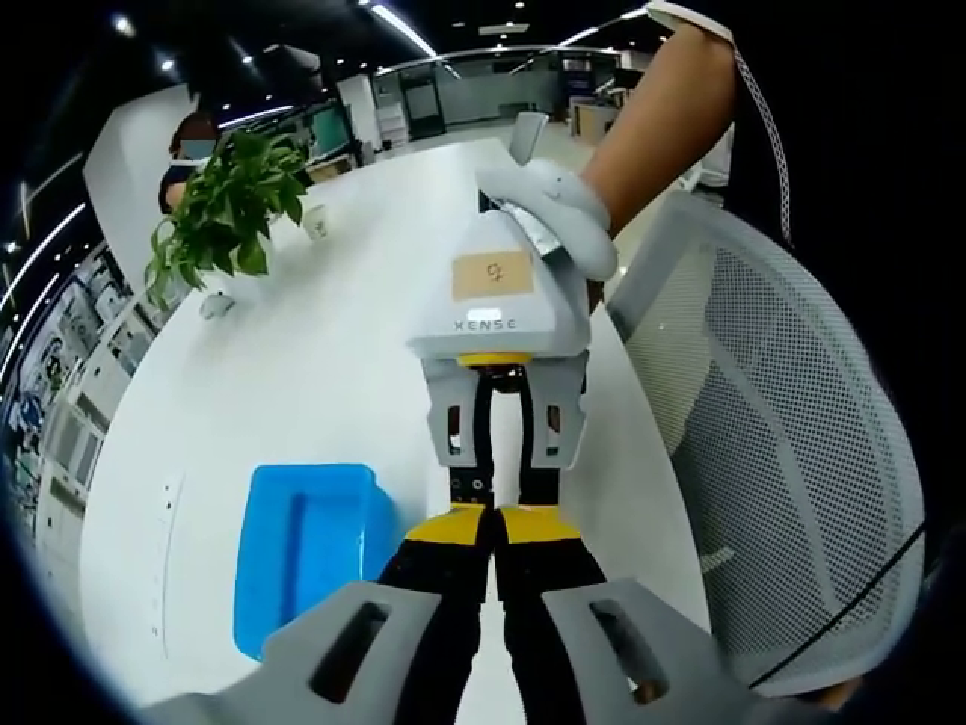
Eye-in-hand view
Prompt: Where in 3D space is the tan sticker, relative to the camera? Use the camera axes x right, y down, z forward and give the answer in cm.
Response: (0.2, -3.4, 11.6)

